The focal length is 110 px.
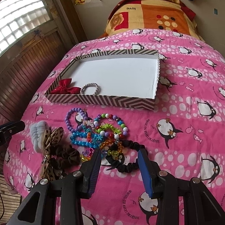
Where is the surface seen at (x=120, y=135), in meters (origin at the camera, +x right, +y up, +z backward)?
(0.014, -0.042, -0.203)

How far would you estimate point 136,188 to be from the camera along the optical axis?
5.87 inches

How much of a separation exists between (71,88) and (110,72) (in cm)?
12.9

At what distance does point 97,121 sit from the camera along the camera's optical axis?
0.778ft

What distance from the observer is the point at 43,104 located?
351mm

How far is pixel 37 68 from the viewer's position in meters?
0.53

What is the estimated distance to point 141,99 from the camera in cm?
20.8

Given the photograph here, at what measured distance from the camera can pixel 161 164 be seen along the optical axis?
6.39 inches

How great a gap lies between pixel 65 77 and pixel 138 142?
354 mm

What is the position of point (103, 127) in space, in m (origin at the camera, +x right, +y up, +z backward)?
(-0.018, -0.030, -0.221)

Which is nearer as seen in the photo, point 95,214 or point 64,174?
point 95,214

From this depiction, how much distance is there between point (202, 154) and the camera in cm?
14.8

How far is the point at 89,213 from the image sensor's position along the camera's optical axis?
0.14 m

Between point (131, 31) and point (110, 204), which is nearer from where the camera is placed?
point (110, 204)

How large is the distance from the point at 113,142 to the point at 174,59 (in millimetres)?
346

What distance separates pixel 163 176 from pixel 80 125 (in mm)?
211

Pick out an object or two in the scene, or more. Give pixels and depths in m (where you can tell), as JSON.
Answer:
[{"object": "white floor", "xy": [122, 75], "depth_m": 0.319}, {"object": "black scrunchie", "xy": [131, 158], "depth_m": 0.183}, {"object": "silvery beaded bracelet", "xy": [90, 88]}, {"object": "red satin bow", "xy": [66, 87], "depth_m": 0.331}, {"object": "pink penguin blanket", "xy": [190, 121], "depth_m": 0.191}, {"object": "brown scrunchie", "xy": [65, 155], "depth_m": 0.204}]

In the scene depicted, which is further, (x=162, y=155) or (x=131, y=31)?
(x=131, y=31)
